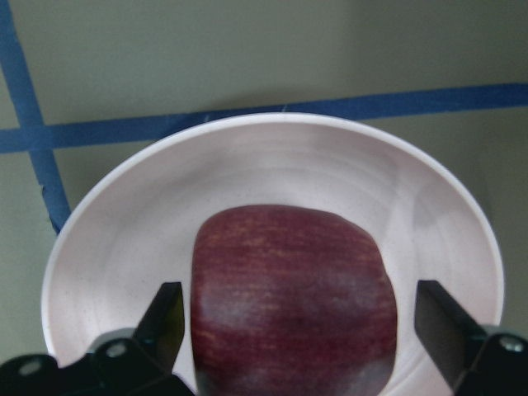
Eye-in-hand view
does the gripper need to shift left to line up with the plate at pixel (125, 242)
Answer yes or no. yes
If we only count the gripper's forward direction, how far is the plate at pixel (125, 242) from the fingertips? 1.1 cm
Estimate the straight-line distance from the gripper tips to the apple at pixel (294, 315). 5.2 cm
